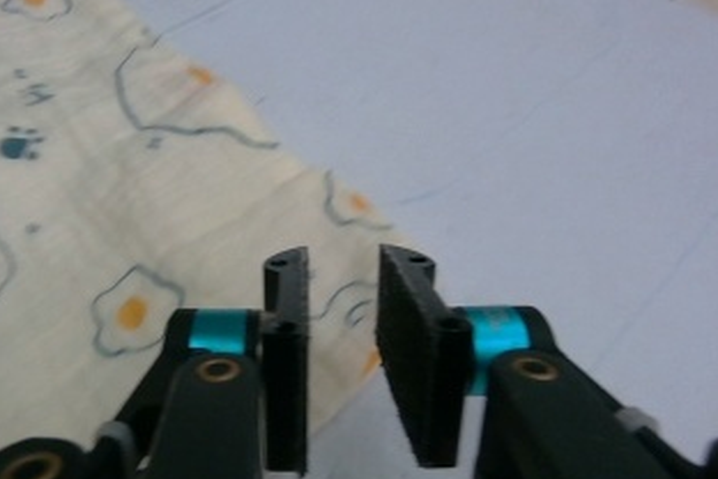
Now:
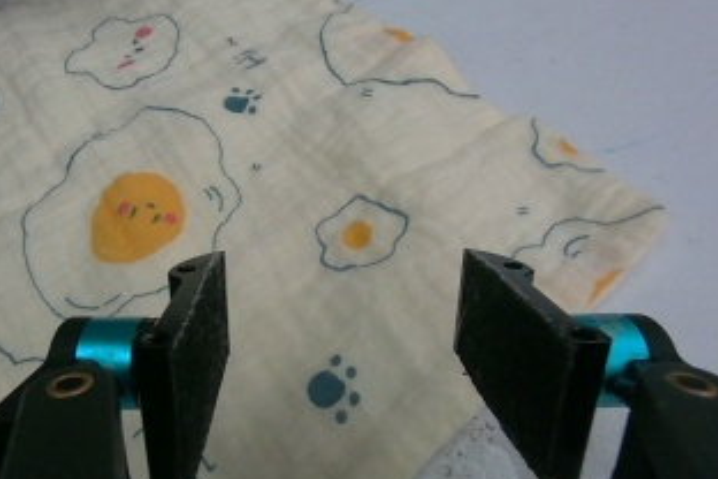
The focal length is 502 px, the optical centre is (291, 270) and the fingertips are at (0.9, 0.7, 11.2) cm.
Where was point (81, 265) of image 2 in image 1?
out of view
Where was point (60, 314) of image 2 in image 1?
out of view
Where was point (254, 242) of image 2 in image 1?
[25, 324]
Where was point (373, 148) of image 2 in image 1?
[155, 211]
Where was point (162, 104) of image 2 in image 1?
out of view
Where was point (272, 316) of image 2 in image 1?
[38, 411]
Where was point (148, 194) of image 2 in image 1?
out of view
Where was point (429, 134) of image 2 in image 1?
[217, 193]
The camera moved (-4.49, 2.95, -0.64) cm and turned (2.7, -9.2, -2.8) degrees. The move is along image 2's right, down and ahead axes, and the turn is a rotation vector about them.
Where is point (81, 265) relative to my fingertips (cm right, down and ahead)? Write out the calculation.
Match in image 1: out of view, so can't triangulate
Depth by eye: about 16.7 cm
Right of the camera = (x - centre x) * depth / focal length = (81 - 291) * 16.7 / 502 = -7.0 cm
Down from the camera = (y - centre y) * depth / focal length = (265 - 270) * 16.7 / 502 = -0.2 cm
From the fingertips = (right, down, depth) - fingertips = (-7.0, -0.2, 16.7) - (0.9, 0.7, 11.2) = (-7.9, -0.9, 5.5) cm
Between the fingers? no
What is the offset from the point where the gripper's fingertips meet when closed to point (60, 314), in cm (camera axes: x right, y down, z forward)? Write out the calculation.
Match in image 1: out of view, so can't triangulate
Depth by eye: about 15.8 cm
Right of the camera = (x - centre x) * depth / focal length = (60 - 291) * 15.8 / 502 = -7.3 cm
Down from the camera = (y - centre y) * depth / focal length = (314 - 270) * 15.8 / 502 = 1.4 cm
From the fingertips = (right, down, depth) - fingertips = (-7.3, 1.4, 15.8) - (0.9, 0.7, 11.2) = (-8.2, 0.7, 4.6) cm
Between the fingers? no
